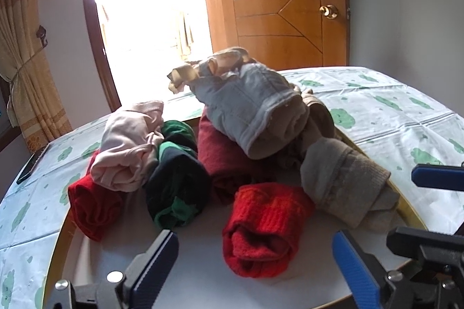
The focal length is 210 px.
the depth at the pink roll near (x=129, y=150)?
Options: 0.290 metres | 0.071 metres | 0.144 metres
0.144 metres
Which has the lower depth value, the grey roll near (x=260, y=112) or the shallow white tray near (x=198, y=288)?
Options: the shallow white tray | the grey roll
the shallow white tray
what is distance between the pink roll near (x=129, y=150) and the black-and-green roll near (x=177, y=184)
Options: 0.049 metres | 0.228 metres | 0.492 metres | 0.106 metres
0.049 metres
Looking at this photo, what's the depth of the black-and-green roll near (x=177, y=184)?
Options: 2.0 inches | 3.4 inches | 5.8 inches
5.8 inches
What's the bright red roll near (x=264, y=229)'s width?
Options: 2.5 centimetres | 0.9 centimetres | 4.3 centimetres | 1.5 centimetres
4.3 centimetres
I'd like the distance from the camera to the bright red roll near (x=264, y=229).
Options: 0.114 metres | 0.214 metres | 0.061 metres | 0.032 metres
0.114 metres
